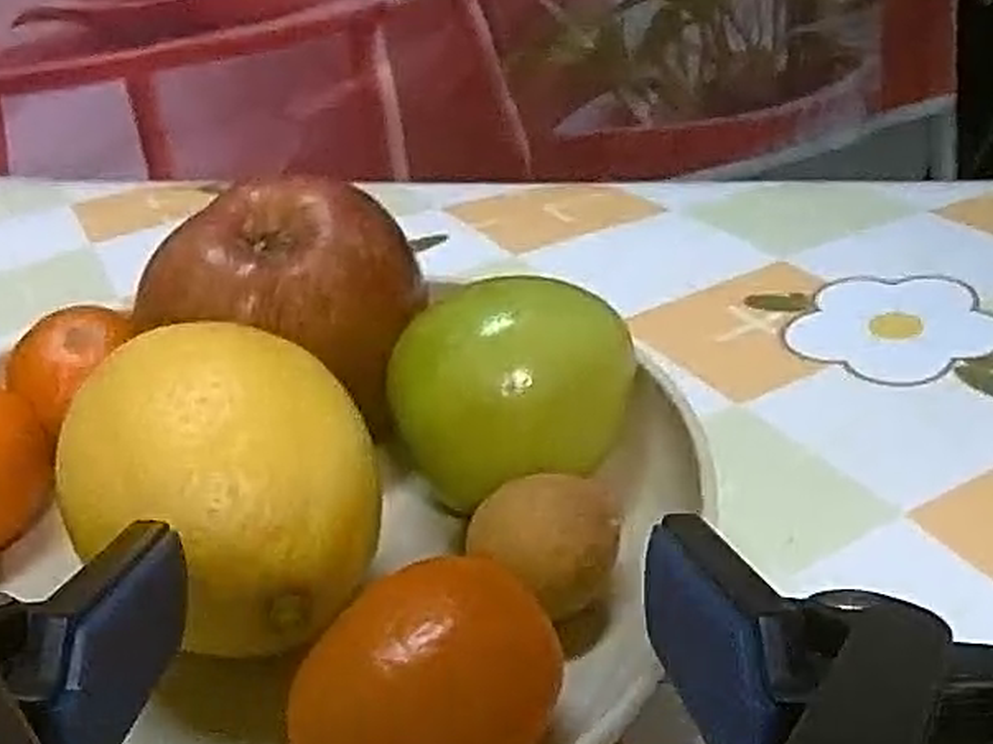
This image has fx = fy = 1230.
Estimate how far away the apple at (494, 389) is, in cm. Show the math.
Actual size ≈ 4.6 cm
Endpoints: (396, 421), (632, 346)
Size in the image = √((632 − 396)² + (421 − 346)²) = 248 px
Depth = focal length × actual size ÷ size in the image = 1230 × 4.6 ÷ 248 = 22.8 cm
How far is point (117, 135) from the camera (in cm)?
92.2
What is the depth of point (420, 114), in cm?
100.1
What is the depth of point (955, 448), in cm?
23.5
